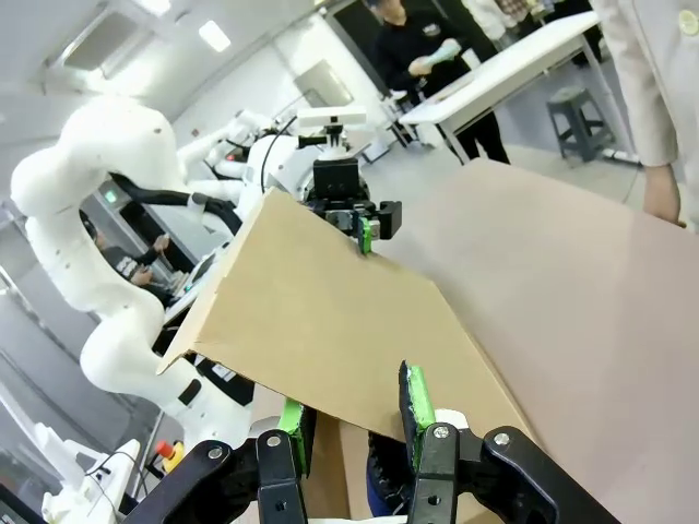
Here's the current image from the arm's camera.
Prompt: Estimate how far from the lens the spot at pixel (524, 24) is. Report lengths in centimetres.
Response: approximately 416.3 centimetres

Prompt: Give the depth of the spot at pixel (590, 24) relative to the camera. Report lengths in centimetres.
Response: approximately 129.9 centimetres

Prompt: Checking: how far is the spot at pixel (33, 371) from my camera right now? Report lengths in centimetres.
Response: approximately 245.7 centimetres

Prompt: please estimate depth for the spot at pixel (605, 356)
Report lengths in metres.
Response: approximately 0.284 metres

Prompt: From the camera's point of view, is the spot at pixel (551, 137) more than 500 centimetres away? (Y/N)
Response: N

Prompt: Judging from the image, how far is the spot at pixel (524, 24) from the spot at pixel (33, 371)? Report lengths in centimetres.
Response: approximately 661.7 centimetres

